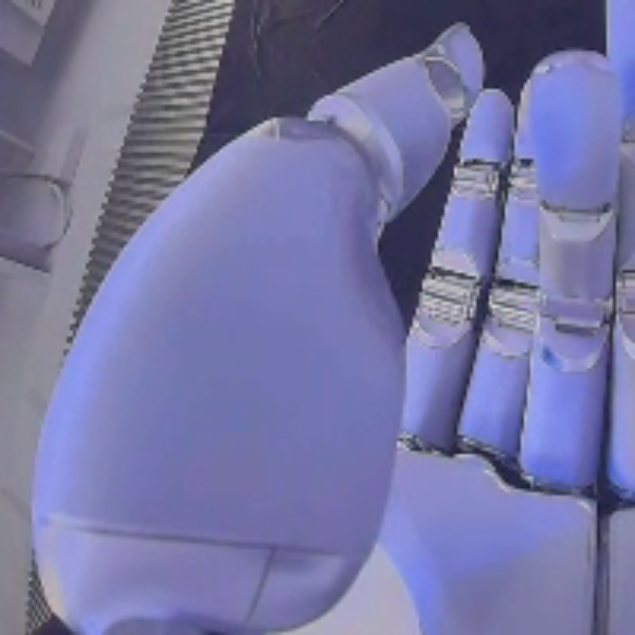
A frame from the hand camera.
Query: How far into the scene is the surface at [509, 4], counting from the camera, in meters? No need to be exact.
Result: 0.61 meters.
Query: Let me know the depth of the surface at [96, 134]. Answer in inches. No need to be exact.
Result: 52 inches.
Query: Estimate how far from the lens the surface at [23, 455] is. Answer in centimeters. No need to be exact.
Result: 135 centimeters.
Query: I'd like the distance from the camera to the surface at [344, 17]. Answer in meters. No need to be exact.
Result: 0.80 meters.
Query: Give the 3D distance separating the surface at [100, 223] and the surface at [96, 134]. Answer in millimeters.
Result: 271 millimeters.
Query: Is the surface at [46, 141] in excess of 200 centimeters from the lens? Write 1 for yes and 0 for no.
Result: 0
